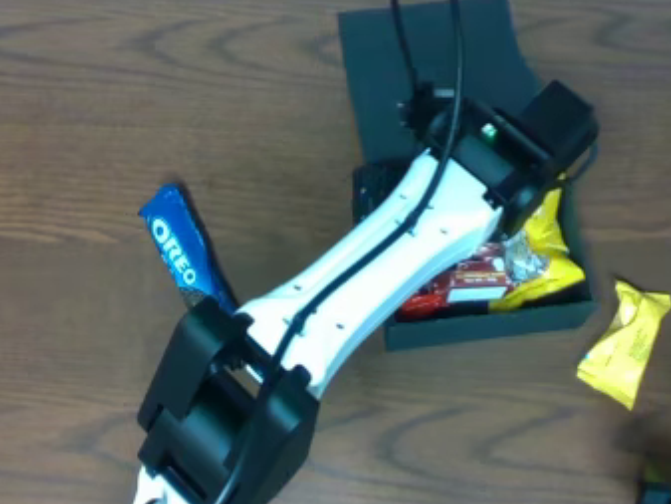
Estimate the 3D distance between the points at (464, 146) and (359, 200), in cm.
19.4
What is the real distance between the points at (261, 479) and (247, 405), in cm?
6.4
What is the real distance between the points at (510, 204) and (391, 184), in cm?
19.3
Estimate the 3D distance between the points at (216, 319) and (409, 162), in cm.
29.6
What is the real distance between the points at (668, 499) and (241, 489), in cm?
36.5
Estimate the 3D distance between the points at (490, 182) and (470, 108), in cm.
5.7
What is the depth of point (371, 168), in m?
0.757
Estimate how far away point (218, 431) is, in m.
0.537
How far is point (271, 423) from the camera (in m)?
0.483
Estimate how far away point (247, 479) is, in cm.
51.2
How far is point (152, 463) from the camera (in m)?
0.560
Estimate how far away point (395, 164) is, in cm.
74.0
